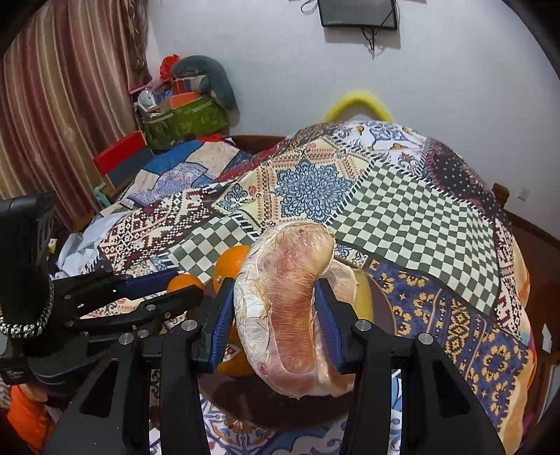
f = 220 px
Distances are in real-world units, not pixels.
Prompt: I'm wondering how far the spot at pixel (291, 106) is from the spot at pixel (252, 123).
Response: 0.356 m

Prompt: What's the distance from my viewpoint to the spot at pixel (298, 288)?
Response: 0.111 m

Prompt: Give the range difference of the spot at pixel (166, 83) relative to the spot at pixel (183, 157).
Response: 0.388 m

